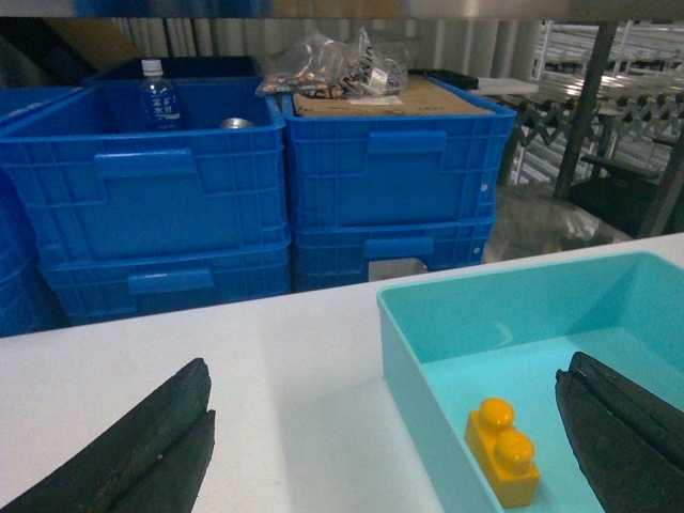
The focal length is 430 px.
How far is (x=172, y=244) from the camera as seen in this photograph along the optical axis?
54.9 centimetres

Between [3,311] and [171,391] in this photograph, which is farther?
[3,311]

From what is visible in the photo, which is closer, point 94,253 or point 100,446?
point 100,446

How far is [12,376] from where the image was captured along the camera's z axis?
0.44 m

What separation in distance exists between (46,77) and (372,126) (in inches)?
43.38

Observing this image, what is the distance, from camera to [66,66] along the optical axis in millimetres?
1135

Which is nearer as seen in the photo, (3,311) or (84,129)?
(3,311)

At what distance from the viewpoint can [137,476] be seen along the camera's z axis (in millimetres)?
72

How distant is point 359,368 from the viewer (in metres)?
0.45

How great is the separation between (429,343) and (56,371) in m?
0.39

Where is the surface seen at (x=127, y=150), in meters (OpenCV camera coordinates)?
(-0.249, -0.130, 0.475)

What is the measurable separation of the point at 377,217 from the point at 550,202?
115.3 cm

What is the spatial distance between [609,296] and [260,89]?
58.9cm

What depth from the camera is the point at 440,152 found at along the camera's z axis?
0.60 m

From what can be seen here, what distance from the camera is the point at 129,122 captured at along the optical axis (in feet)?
2.68

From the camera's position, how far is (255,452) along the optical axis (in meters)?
0.36

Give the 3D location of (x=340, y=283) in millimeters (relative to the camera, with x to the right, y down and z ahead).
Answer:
(-19, 25, 682)
